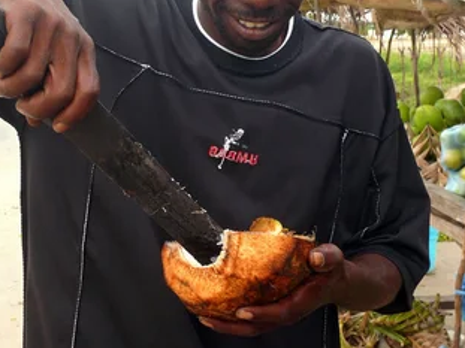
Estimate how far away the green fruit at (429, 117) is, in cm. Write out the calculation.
Edge pixels: (410, 120), (444, 120)
Physical size ≈ 20.7 cm
Size in pixels = 444 - 410 = 34 px
Focal length ≈ 790 px
Depth = focal length × physical size / size in pixels = 790 × 20.7 / 34 = 481.0 cm
